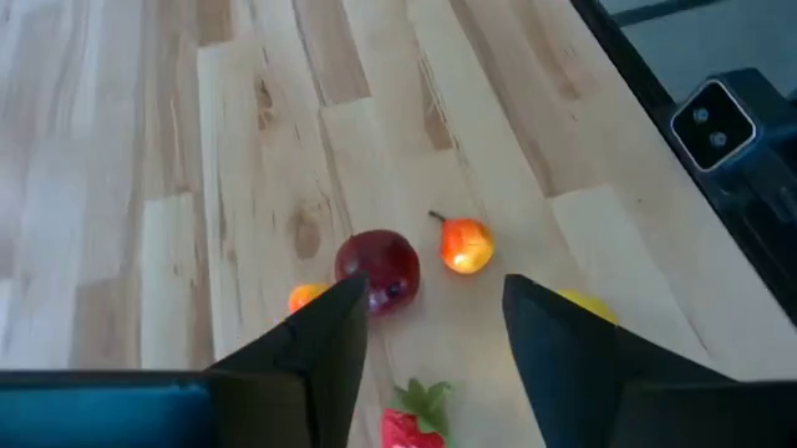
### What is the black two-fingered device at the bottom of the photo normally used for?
It is used for grasping and picking up objects.

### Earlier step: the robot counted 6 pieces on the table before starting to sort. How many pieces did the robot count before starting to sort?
6 pieces

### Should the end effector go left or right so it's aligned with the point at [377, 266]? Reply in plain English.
Left, as far as I can tell.

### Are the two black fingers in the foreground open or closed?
The fingers are open, with a wide gap between them.

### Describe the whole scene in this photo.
A black gripper reaches over a light wooden surface with several fruit-like items on it. They include a dark red round one, a small red and yellow one with a stem, and a red one with green leaves on top. Dark equipment stands along the right side.

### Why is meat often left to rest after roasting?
Resting helps the meat keep its juices when it is cut.

